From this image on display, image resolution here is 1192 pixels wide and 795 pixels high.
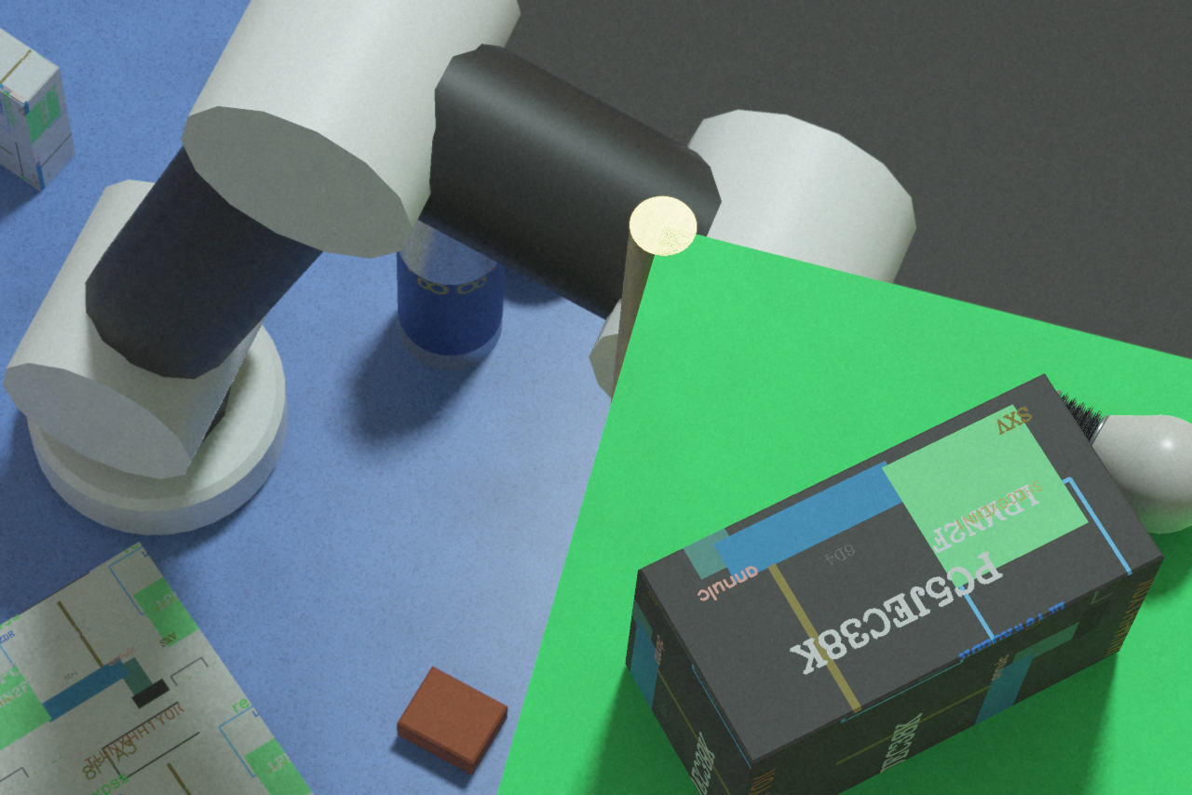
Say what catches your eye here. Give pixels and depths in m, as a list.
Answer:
- bulb [1144,463]: 1.012 m
- block [452,720]: 1.541 m

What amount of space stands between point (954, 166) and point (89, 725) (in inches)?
49.91

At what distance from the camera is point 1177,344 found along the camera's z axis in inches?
102.21

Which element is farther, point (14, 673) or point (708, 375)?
point (14, 673)

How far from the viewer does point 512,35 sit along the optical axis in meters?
2.687

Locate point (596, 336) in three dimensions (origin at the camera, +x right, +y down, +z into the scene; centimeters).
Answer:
(0.0, -2.9, 164.4)

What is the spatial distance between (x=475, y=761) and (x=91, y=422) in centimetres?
22.3

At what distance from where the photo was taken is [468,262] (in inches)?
60.71

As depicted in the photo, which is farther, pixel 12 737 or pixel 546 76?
pixel 12 737

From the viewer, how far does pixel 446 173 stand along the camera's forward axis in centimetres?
123.2

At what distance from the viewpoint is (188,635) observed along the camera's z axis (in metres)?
1.548

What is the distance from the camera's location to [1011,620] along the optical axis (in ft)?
3.106

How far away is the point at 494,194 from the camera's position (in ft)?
4.044

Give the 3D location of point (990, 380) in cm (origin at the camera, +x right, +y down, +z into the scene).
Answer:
(11.9, -0.5, 105.8)

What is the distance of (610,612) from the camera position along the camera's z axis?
1.020 metres

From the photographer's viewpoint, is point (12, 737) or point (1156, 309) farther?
point (1156, 309)

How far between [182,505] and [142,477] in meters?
0.022

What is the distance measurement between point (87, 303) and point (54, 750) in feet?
0.646
